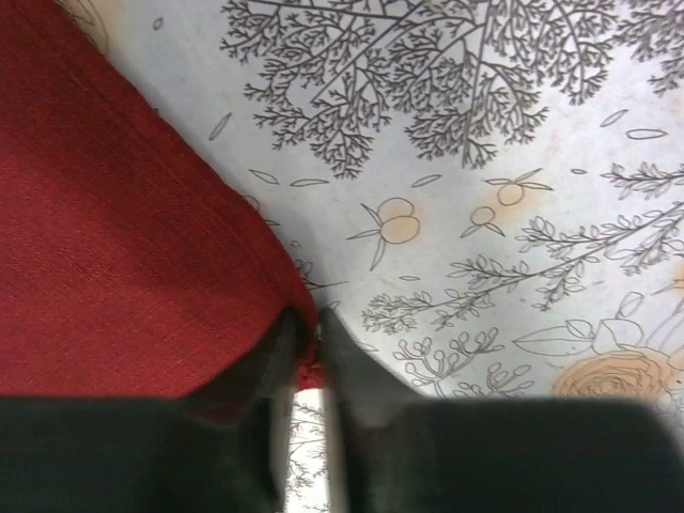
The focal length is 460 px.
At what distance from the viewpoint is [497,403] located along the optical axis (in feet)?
0.11

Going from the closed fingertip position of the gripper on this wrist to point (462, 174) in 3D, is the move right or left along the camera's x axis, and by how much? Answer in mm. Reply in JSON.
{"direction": "right", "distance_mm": 42}

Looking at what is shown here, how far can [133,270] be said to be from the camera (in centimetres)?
13.9

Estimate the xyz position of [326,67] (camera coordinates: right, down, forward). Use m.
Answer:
(-0.004, -0.043, 0.106)

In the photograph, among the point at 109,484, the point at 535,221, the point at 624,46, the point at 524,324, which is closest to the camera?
the point at 109,484

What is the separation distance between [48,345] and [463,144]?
15.4cm

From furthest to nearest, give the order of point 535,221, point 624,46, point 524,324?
point 524,324 > point 535,221 > point 624,46

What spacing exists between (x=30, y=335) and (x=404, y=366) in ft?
0.44

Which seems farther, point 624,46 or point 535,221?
point 535,221

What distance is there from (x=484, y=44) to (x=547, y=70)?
1.6 cm

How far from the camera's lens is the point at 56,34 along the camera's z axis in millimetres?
100

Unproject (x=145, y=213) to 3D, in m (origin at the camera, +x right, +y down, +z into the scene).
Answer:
(-0.056, -0.012, 0.128)

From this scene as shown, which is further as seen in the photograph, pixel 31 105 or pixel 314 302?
pixel 314 302

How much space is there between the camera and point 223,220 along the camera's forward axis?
13.0 cm

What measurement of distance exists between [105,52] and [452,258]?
105 mm

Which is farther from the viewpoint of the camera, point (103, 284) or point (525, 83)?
point (103, 284)

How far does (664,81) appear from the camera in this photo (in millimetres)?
110

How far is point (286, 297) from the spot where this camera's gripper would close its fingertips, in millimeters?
10

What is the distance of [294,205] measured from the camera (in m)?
0.13

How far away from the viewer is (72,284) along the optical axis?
142mm

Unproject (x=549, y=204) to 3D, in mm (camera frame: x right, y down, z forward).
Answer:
(55, -14, 128)

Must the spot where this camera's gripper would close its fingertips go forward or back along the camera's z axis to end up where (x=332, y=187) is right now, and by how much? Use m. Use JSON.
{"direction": "back", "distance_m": 0.025}

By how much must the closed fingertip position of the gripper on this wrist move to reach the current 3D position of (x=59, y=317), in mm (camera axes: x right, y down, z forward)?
(-86, 1, 2)

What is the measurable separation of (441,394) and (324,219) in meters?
0.09

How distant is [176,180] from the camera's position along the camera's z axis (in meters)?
0.12

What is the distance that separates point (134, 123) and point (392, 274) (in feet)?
0.27

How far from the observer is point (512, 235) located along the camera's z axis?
0.13 m
